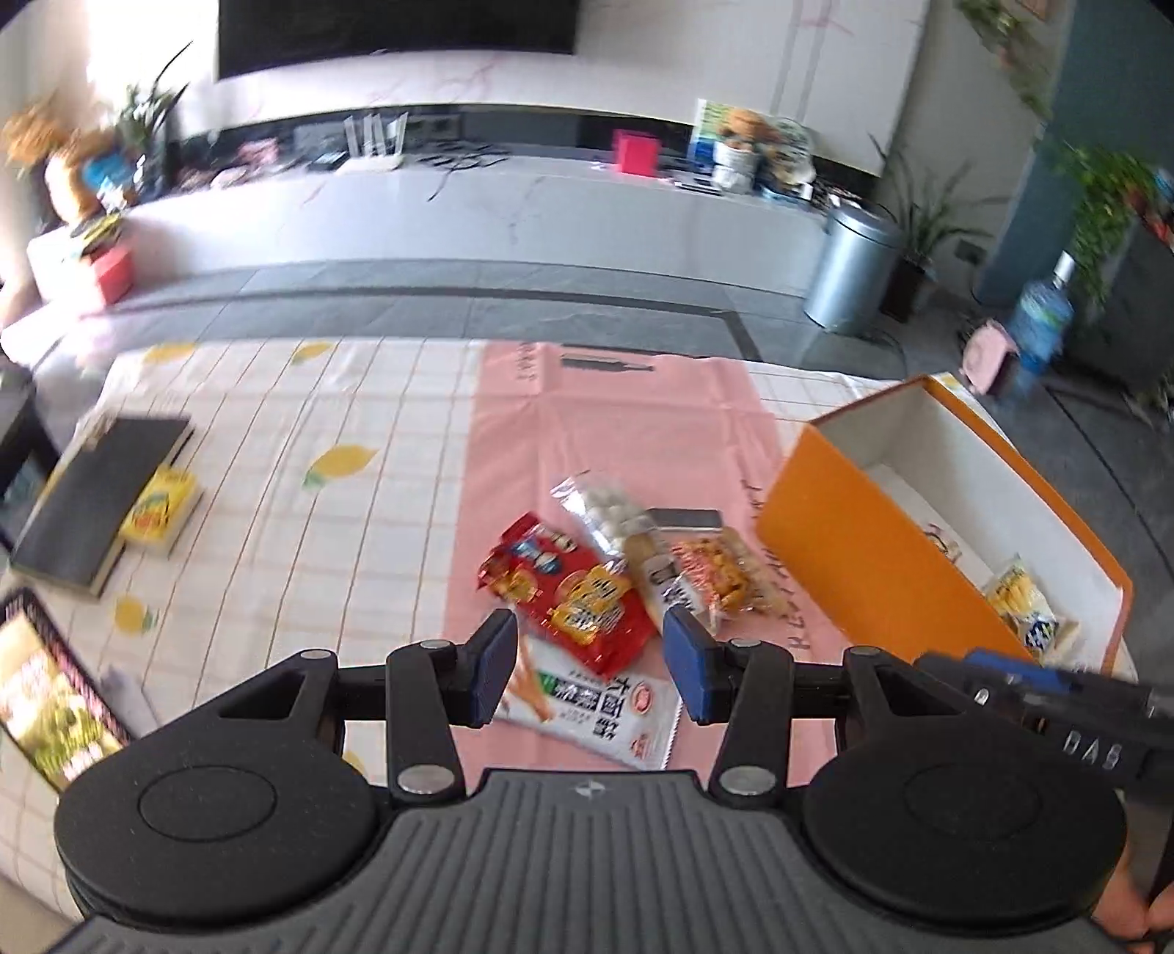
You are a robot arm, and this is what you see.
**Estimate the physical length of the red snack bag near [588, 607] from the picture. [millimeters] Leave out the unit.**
112

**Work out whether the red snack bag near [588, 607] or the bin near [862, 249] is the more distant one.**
bin

